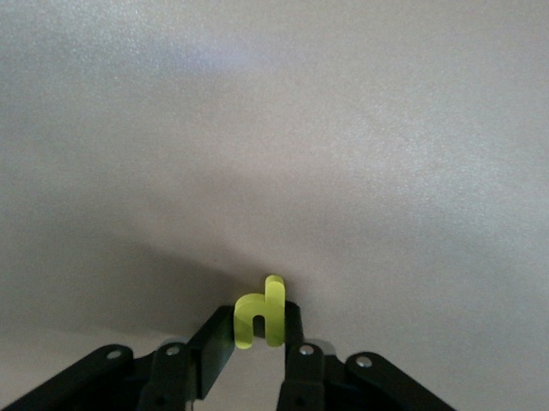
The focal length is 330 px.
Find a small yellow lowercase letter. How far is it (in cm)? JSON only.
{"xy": [261, 312], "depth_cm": 14.4}
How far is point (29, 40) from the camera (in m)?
0.121
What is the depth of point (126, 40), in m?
0.123
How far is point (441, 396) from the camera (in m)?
0.176
